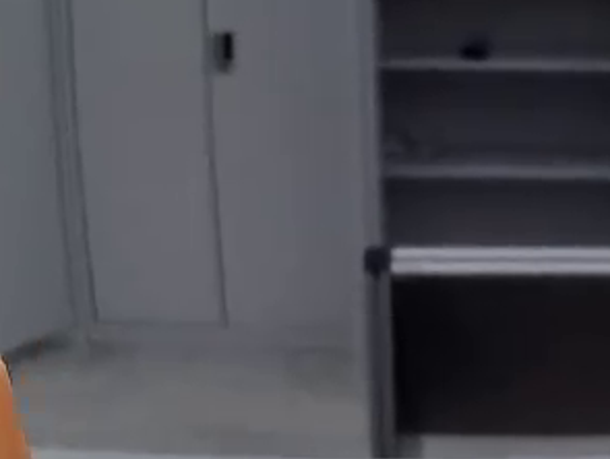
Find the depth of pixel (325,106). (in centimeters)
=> 350.9 centimeters from the camera.
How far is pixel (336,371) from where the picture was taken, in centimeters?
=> I'd say 350.1 centimeters.
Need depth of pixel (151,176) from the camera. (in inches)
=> Depth: 145.1 inches.
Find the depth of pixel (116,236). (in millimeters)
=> It's 3766 millimeters away.
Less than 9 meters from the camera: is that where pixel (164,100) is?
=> Yes.
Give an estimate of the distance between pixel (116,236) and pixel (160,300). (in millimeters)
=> Around 259 millimeters.
